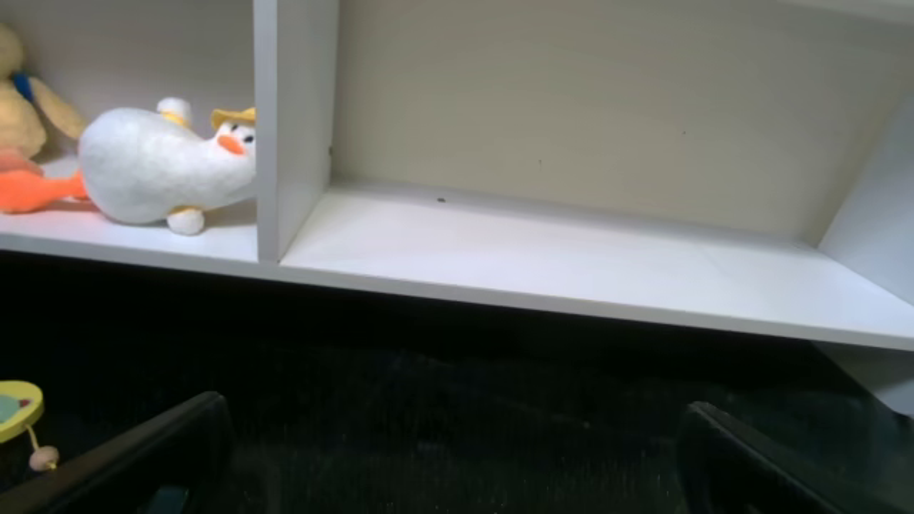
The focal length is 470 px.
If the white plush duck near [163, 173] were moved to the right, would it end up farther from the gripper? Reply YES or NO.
NO.
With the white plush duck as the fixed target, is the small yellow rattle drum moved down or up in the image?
up
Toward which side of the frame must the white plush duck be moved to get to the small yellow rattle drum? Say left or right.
left
